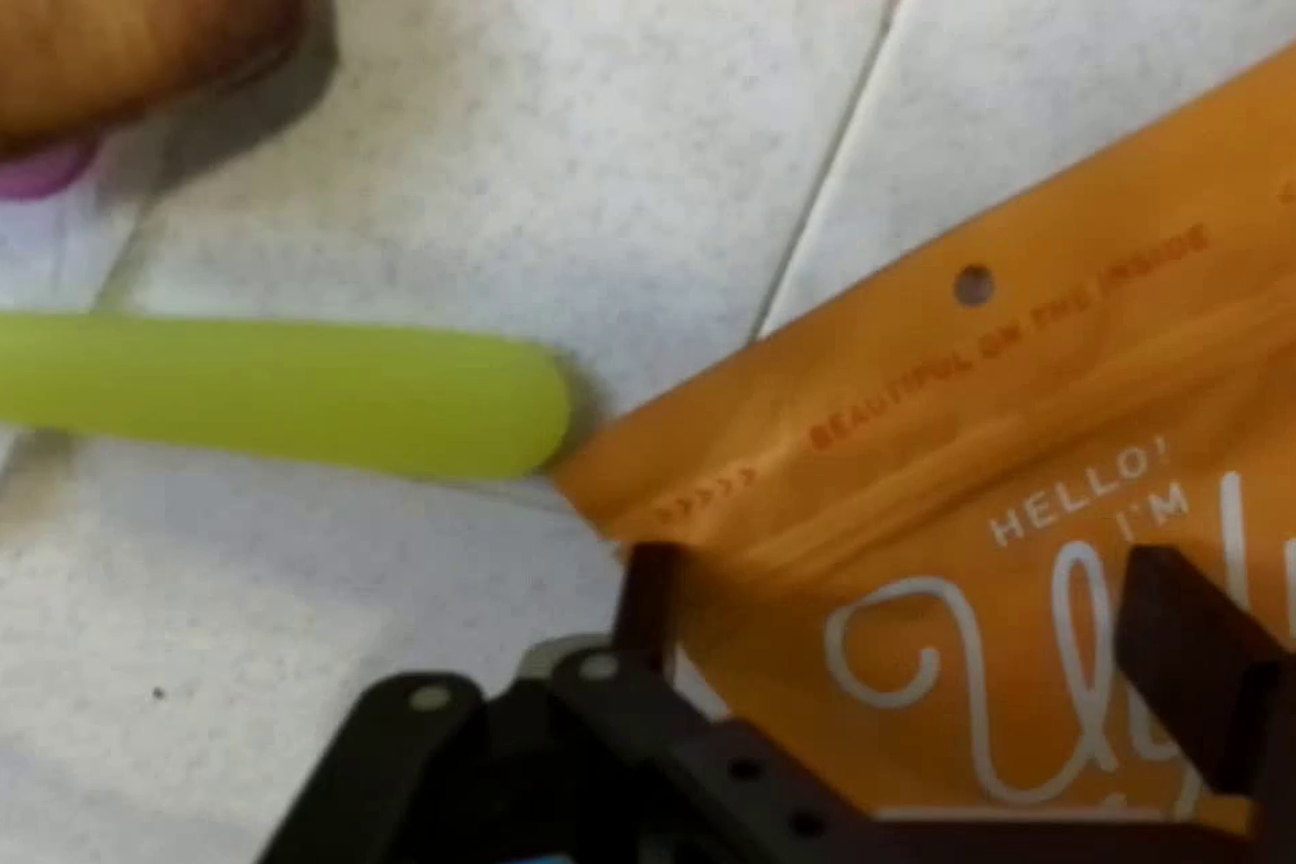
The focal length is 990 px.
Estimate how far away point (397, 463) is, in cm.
14.2
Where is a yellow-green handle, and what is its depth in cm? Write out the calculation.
Pixel: (402, 400)
Edges: (196, 445), (208, 321)
Apparent size = √((208 - 196)² + (445 - 321)²) = 125 px
True size ≈ 1.7 cm
Distance from the camera = focal length × true size / apparent size = 990 × 1.7 / 125 = 13.5 cm
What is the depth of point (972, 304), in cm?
14.3
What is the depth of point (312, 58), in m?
0.12
